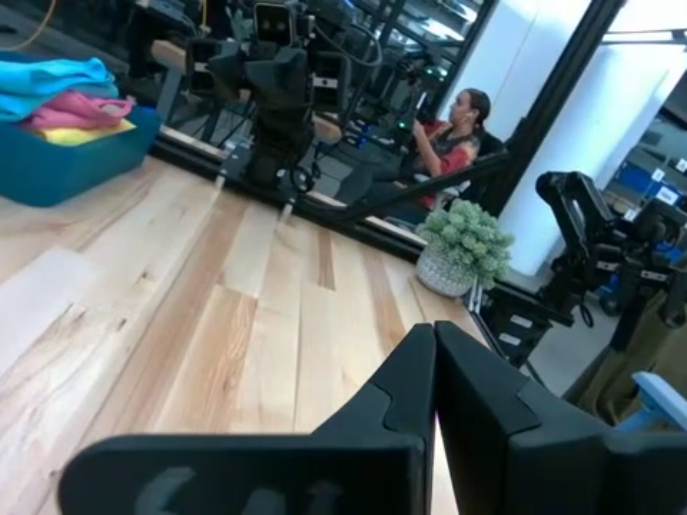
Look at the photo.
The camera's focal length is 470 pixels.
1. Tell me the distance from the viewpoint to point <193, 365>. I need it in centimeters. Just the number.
35.0
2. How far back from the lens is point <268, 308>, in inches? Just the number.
18.3
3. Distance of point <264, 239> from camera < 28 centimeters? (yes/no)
no
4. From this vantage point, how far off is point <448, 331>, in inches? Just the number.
3.8
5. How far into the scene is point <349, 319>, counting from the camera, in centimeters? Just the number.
51.8
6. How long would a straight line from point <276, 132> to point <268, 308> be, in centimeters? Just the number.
33.5
